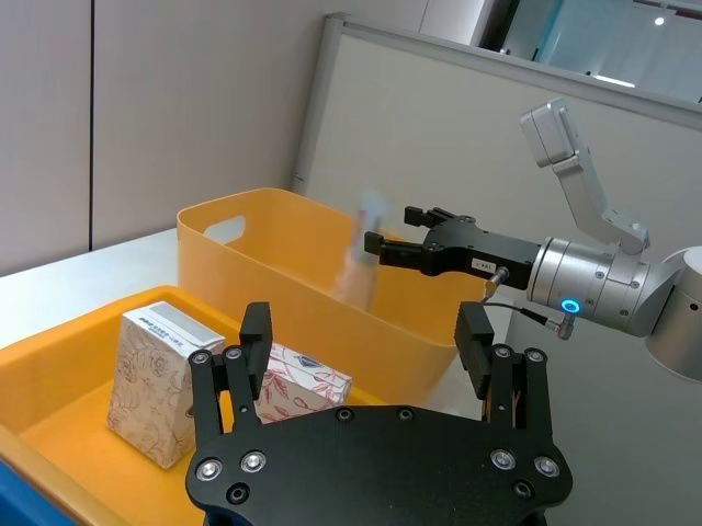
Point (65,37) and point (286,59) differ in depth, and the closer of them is point (65,37).
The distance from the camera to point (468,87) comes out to 0.639 m.
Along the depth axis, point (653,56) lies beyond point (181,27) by 2.675 m.
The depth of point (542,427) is 0.128 m.
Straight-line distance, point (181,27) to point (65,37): 0.134 m.
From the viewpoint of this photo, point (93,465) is 0.287 m away.
